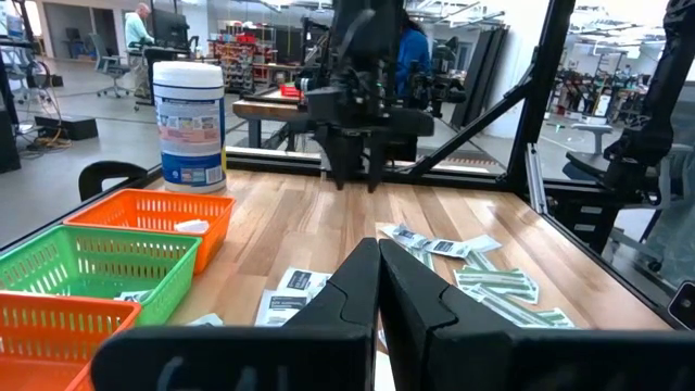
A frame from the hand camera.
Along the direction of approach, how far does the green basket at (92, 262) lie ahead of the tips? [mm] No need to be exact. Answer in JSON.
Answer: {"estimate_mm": 229}
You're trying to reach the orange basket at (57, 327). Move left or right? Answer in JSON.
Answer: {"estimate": "left"}
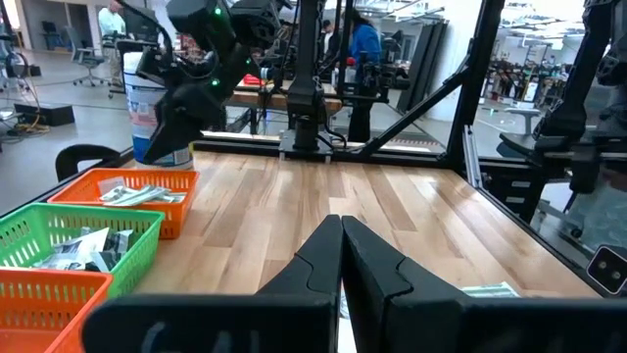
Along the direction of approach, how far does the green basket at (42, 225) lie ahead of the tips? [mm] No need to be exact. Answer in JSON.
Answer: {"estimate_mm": 220}
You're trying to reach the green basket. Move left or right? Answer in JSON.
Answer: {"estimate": "left"}
